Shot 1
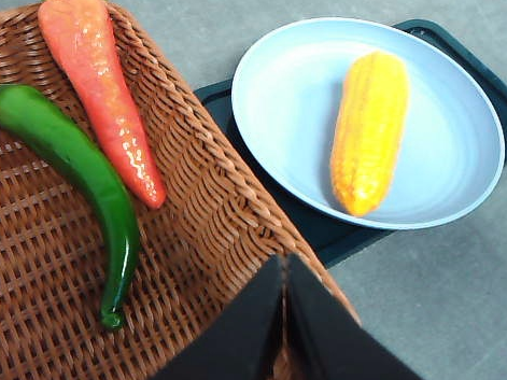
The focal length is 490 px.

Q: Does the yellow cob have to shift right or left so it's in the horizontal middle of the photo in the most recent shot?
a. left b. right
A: a
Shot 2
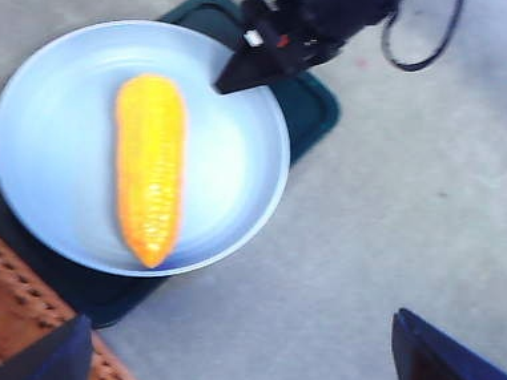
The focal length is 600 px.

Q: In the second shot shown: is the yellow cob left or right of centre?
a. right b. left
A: b
